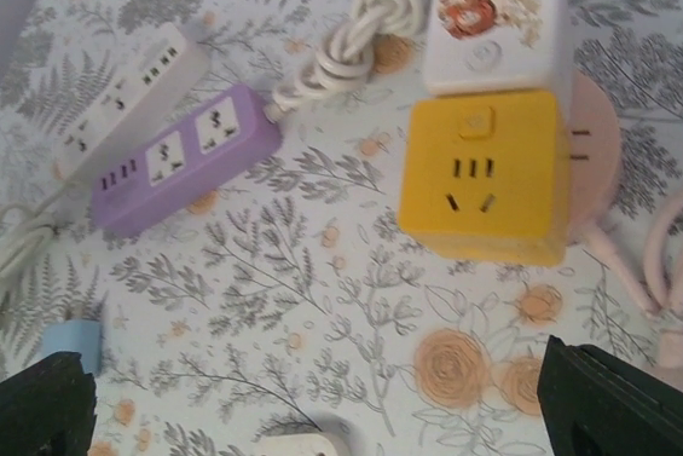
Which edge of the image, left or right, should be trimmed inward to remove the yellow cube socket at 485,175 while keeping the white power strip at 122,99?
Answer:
Right.
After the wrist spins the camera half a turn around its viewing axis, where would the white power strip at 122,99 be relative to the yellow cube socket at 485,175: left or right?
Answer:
Right.
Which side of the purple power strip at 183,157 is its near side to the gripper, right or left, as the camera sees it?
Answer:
Right.
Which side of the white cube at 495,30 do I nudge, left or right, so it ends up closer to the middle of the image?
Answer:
Right.
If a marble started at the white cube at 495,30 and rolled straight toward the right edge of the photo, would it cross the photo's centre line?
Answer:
No.
